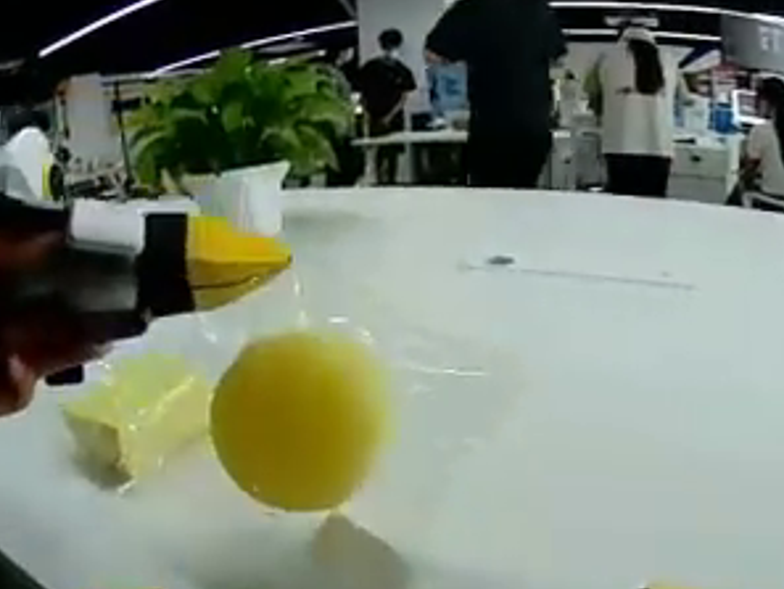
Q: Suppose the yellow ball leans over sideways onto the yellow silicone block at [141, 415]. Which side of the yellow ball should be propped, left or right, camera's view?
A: left
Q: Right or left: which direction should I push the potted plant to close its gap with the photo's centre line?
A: right
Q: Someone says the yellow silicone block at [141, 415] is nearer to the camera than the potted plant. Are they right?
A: yes
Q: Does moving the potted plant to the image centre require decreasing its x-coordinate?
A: no
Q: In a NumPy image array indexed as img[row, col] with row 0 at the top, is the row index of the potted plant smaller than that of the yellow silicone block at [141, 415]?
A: yes
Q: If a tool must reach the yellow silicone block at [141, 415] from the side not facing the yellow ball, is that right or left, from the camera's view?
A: left
